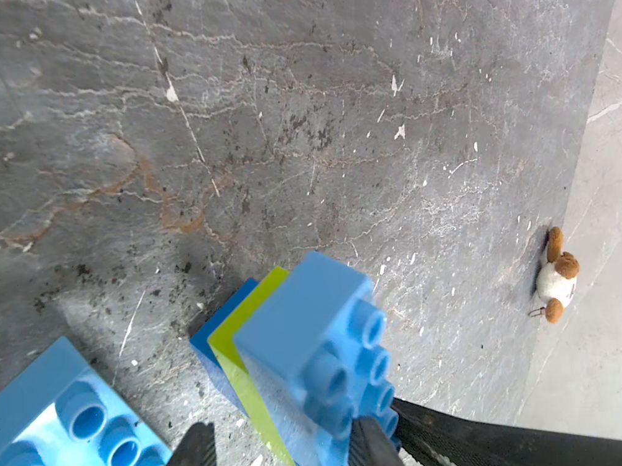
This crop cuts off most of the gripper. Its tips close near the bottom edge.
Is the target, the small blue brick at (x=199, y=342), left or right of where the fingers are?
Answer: left
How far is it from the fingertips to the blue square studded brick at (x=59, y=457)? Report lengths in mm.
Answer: 55
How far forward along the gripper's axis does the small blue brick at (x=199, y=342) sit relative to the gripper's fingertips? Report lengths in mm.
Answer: 49
